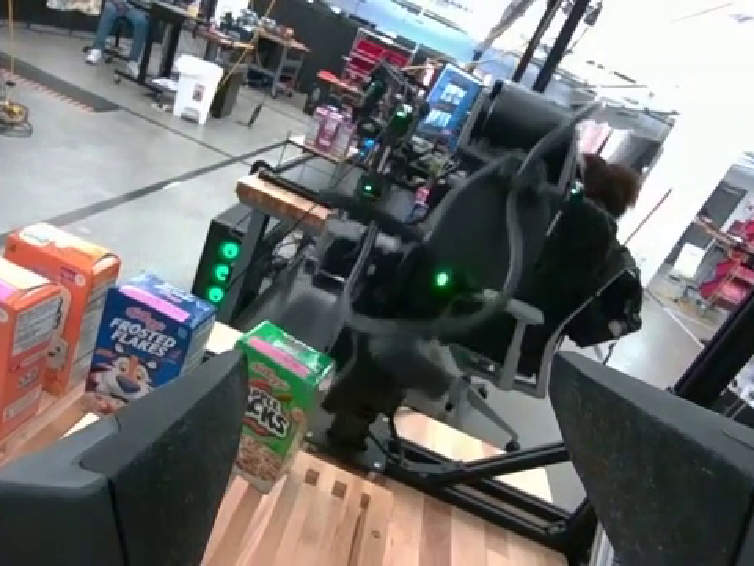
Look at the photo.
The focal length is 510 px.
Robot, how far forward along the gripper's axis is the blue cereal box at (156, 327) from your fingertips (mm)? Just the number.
247

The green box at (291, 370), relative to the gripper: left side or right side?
left

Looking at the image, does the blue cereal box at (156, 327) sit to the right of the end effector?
No.

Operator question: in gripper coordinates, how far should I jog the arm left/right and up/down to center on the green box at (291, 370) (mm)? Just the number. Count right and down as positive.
-62, 132

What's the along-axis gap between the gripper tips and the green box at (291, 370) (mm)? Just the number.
239

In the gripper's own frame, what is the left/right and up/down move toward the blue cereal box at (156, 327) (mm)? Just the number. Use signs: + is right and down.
-163, 102

